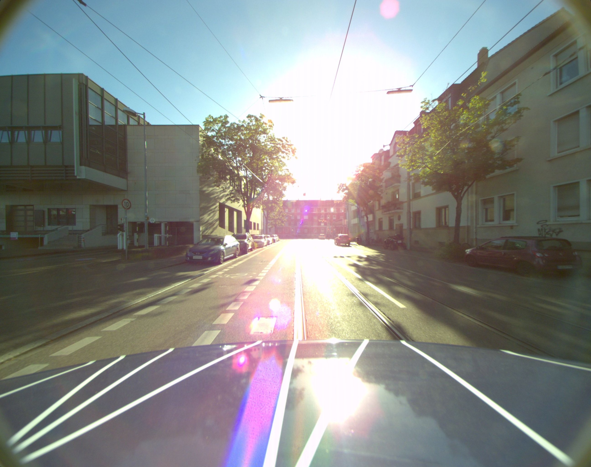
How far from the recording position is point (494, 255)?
888cm

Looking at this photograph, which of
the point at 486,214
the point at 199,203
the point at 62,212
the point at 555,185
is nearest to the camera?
the point at 555,185

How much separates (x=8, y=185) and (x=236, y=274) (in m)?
23.7

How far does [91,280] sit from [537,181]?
19.9 meters

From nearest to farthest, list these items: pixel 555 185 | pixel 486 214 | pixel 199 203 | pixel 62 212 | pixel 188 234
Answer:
1. pixel 555 185
2. pixel 486 214
3. pixel 199 203
4. pixel 62 212
5. pixel 188 234

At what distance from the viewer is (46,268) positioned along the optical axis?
30.5 feet

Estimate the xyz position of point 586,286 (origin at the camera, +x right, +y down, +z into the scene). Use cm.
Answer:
(950, 165, 679)

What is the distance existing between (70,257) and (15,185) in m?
12.2

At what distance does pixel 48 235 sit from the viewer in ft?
53.8

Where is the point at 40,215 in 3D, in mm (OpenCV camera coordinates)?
(-23996, -1881, 19481)

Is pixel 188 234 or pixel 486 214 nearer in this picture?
pixel 486 214

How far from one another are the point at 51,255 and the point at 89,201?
8.47 metres

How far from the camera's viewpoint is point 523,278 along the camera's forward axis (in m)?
7.75

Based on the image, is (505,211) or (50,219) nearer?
(505,211)

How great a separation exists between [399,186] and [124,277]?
85.9 ft

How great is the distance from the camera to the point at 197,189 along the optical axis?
768 inches

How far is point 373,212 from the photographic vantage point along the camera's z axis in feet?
118

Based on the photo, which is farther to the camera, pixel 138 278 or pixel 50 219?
pixel 50 219

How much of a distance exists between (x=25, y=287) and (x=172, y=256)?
695 cm

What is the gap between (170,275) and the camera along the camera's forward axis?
27.9 ft

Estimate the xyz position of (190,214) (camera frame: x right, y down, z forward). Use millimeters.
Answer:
(-10006, -2007, 19535)

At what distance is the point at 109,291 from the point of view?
20.1ft

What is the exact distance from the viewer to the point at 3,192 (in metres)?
19.6
